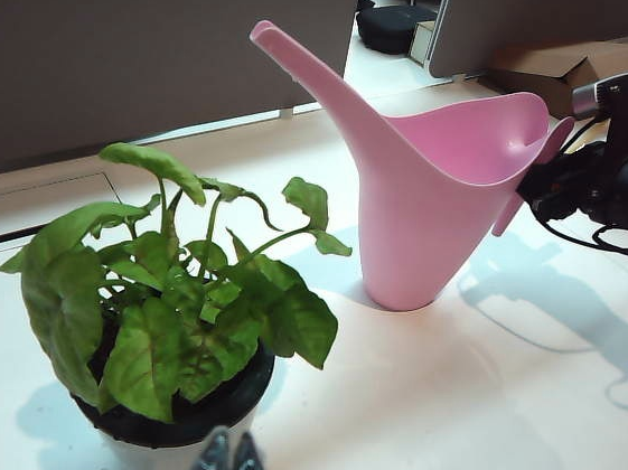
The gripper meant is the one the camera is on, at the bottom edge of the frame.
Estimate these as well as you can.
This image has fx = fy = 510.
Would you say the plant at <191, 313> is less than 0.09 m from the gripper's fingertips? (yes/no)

no

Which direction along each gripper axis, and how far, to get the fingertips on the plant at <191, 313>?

left by 0.038 m, down by 0.076 m, forward by 0.145 m

